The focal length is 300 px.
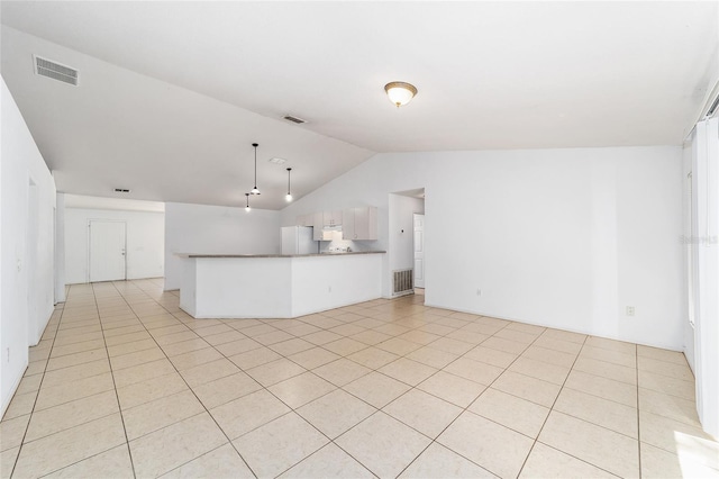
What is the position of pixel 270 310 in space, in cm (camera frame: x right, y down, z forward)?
(-145, 116, 484)

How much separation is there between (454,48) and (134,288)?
9.45 m

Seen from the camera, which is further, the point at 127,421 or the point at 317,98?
the point at 317,98

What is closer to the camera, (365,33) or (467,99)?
(365,33)

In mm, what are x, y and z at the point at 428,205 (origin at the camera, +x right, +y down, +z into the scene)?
(1304, -647, 5637)

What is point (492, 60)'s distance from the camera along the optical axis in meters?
2.28

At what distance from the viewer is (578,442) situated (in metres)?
1.89

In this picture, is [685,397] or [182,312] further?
[182,312]

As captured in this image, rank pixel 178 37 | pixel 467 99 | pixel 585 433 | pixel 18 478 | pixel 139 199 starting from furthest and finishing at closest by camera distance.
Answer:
pixel 139 199 → pixel 467 99 → pixel 178 37 → pixel 585 433 → pixel 18 478

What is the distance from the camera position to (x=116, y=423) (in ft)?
6.72

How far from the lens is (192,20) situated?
6.93 ft

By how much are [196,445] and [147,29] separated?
2.96 meters

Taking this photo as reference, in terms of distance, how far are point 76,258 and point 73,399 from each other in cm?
918

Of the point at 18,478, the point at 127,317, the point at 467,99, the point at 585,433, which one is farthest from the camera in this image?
the point at 127,317

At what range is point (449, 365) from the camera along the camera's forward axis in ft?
9.87

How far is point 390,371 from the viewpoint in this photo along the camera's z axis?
113 inches

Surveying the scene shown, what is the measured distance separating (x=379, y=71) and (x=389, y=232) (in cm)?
409

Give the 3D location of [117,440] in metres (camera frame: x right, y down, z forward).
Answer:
(-1.52, 1.26, 1.87)

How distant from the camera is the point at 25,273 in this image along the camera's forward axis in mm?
2859

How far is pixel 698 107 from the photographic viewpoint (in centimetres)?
260

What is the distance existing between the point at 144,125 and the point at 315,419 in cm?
456

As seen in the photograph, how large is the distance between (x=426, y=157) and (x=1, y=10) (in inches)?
208

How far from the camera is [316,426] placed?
202 centimetres
